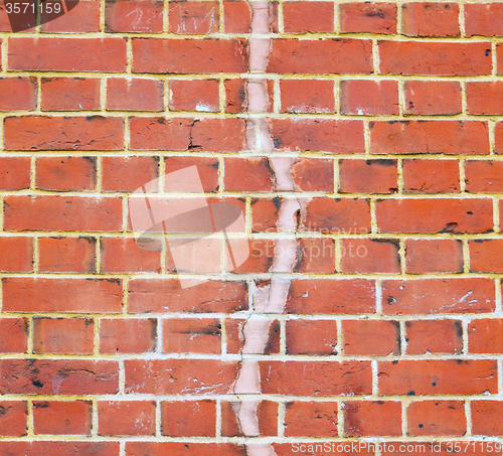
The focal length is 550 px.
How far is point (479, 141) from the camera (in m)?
1.010
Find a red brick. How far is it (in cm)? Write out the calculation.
Location: (63, 133)
Edges: (5, 133), (123, 133)
Apparent size = 123 − 5 = 118 px
Real size ≈ 21.3 cm
Depth = focal length × real size / apparent size = 550 × 21.3 / 118 = 99.3 cm
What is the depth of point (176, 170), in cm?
100.3
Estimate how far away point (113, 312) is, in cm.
99.5
